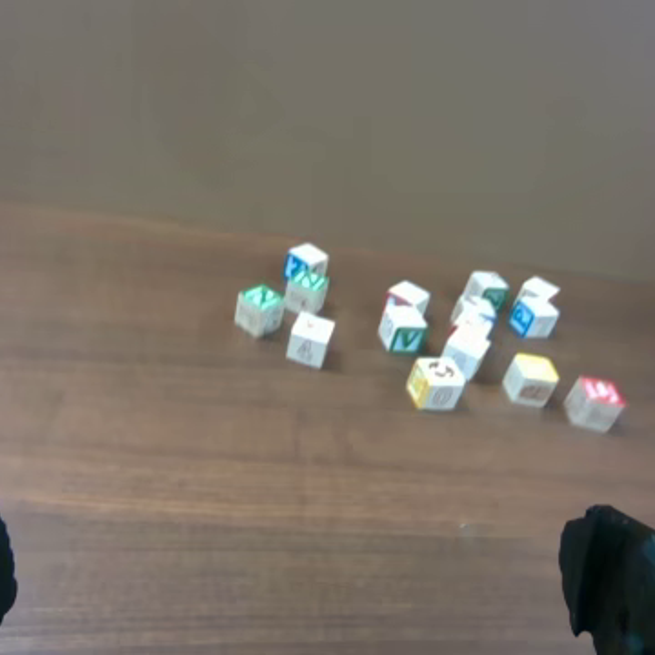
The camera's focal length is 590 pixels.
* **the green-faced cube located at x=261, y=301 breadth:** 4.0 centimeters
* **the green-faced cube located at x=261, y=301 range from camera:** 49.1 centimeters
